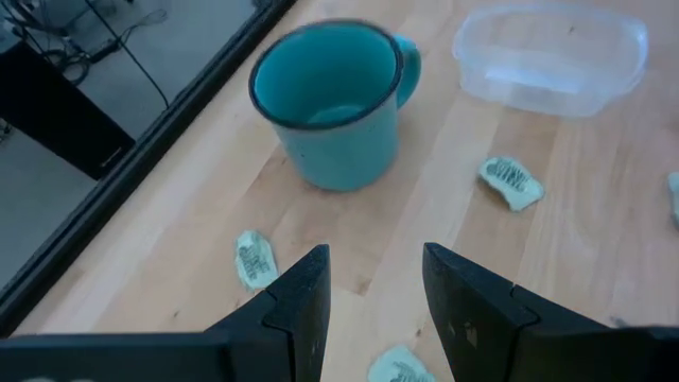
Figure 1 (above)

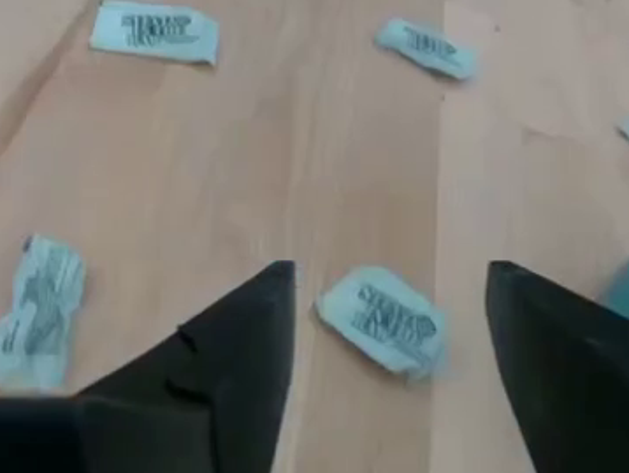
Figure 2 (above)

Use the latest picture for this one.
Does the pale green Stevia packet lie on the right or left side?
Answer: left
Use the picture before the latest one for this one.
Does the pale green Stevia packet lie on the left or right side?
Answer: right
